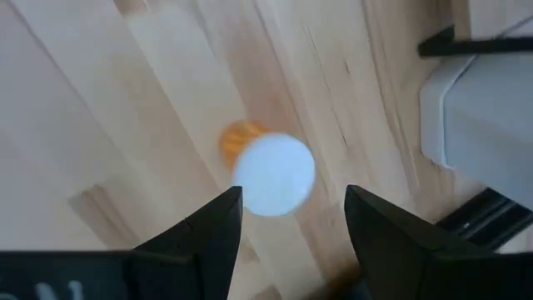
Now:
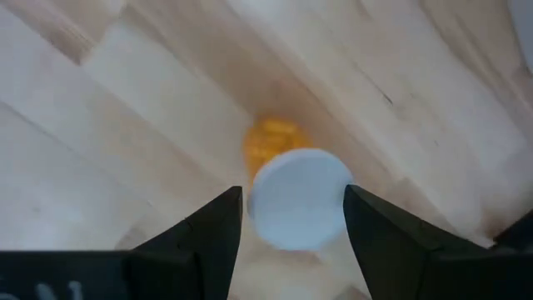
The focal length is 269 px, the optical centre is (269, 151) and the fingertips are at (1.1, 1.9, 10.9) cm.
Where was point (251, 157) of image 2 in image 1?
[227, 151]
